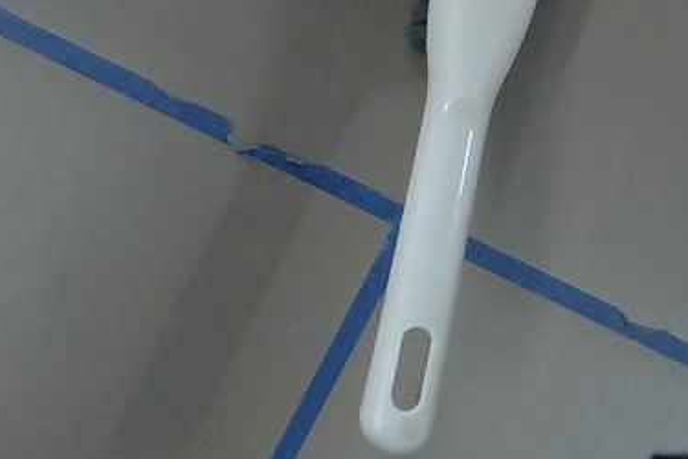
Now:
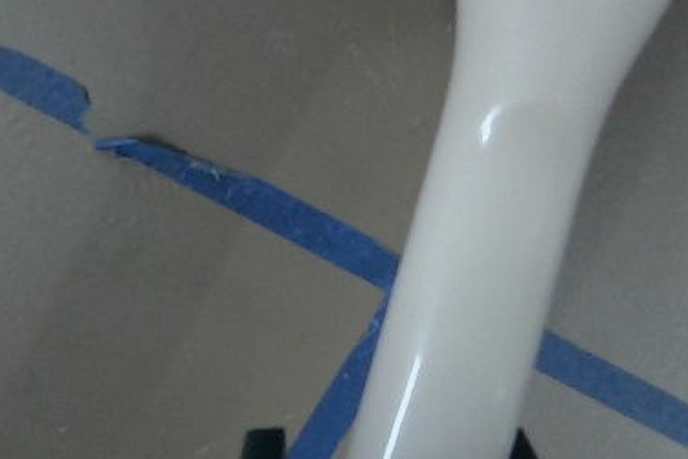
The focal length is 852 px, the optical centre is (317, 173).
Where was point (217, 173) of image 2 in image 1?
[301, 163]
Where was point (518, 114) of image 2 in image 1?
[454, 107]
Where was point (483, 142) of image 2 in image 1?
[441, 119]
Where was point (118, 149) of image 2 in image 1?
[248, 152]
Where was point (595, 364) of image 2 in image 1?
[507, 259]
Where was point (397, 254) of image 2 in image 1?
[397, 203]
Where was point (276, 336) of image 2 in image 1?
[333, 254]
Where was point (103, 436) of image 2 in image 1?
[236, 321]
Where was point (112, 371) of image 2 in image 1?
[242, 281]
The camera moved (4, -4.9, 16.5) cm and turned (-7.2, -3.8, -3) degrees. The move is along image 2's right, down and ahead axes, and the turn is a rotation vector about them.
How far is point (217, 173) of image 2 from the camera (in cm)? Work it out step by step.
Same point in image 1: (301, 163)
Lens distortion: small
With the camera's turn undone = (301, 163) rotated by (7.2, 3.8, 3) degrees = (361, 56)
Parallax in x = 361 − 217 = 144 px
Pixels from centre = 361 − 317 = 44 px
Depth = (focal length × move right − pixels from centre × move ahead) / parallax = (852 × 4 − 44 × 16.5) / 144 = (3408 − 726) / 144 = 2682 / 144 = 18.6 cm
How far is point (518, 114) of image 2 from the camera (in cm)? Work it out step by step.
Same point in image 1: (454, 107)
Lens distortion: small
With the camera's turn undone = (454, 107) rotated by (7.2, 3.8, 3) degrees = (522, 5)
Parallax in y = 5 − 114 = -109 px
Pixels from centre = 5 − 173 = -168 px
Depth = (focal length × move down − pixels from centre × move ahead) / parallax = (852 × (-4.9) − (-168) × 16.5) / (-109) = (-4174.8 − (-2772)) / (-109) = -1402.8 / (-109) = 12.9 cm
